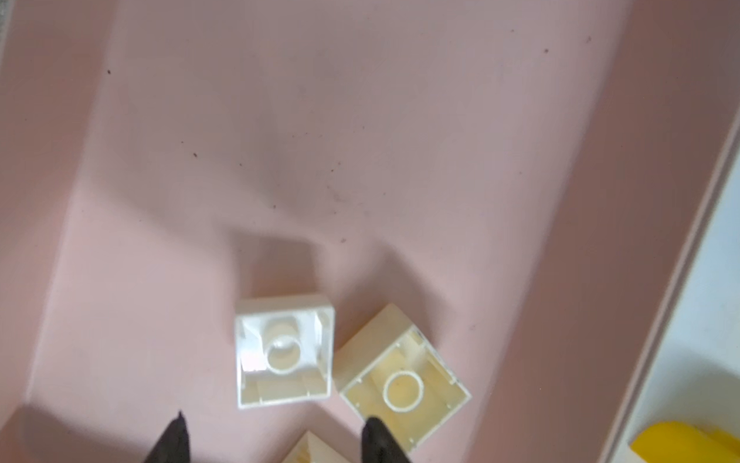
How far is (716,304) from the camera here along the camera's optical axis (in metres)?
0.19

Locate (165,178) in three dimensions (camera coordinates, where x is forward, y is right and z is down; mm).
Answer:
(123, -71, -17)

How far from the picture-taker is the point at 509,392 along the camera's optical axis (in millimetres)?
163

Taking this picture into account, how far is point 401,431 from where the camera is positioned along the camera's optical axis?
139 mm

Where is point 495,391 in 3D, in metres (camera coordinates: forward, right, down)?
(0.167, 0.044, 0.056)

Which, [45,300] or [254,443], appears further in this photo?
[254,443]

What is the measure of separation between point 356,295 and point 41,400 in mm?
122

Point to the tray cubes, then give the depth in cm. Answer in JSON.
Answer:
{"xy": [282, 357], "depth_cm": 13.5}

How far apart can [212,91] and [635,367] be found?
0.486ft

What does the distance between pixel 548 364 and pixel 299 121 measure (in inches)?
4.50

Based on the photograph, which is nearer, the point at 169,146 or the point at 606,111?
the point at 169,146

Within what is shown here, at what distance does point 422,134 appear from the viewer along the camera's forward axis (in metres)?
0.15

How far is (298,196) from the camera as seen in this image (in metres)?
0.14

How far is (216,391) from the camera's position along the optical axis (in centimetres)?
14.1

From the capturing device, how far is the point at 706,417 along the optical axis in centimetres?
19.7

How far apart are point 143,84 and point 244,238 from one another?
0.06 meters

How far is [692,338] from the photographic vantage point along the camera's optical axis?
189mm
